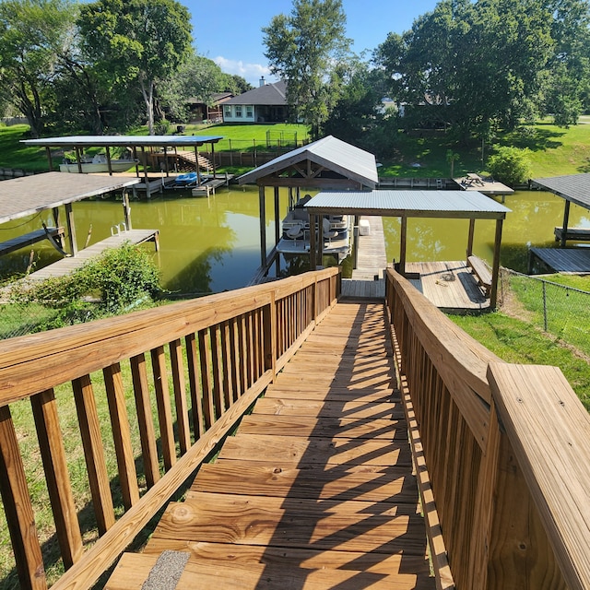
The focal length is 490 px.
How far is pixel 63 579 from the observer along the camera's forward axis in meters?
1.45

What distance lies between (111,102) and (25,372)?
53.0 meters

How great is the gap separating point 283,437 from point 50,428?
179 centimetres

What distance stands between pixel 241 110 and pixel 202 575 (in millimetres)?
60532

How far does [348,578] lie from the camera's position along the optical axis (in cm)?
168

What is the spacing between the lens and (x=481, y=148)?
121 ft

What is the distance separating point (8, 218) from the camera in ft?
39.2

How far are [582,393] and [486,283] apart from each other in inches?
208

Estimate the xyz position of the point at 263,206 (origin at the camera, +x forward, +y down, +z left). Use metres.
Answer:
(15.11, -2.70, 0.98)

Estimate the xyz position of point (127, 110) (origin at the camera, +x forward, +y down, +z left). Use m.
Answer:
(46.41, -17.44, 15.79)

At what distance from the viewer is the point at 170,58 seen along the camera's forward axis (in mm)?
40781

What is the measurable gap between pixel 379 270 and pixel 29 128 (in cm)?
5323

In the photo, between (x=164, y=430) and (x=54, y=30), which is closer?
(x=164, y=430)

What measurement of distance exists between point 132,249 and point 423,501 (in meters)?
10.2

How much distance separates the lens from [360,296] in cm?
1183

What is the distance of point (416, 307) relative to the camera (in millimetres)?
2826

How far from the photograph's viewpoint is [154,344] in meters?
1.93

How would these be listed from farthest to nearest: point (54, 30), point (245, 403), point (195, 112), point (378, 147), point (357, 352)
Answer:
1. point (195, 112)
2. point (54, 30)
3. point (378, 147)
4. point (357, 352)
5. point (245, 403)

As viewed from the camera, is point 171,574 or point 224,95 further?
point 224,95

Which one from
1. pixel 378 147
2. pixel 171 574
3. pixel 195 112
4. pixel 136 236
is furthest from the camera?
pixel 195 112

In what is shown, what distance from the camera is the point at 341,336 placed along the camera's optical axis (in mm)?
6359

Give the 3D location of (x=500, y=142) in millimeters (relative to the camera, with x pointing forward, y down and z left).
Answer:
(38062, -11806, -15872)

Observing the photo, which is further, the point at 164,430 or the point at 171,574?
the point at 164,430
